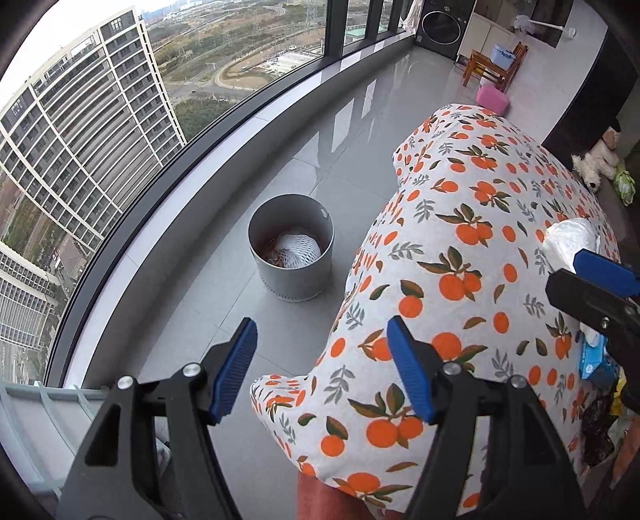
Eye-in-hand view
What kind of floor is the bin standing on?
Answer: It stands on a glossy, light grey tiled floor.
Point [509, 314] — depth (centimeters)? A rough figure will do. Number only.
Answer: 19
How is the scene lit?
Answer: Daylight comes in through the large windows and reflects off the shiny floor.
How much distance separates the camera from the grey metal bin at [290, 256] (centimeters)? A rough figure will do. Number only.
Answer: 79
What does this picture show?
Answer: A wide-angle view past black grippers with blue tips shows a cloth with an orange-fruit print, a grey bin on the floor, and tall buildings outside a window.
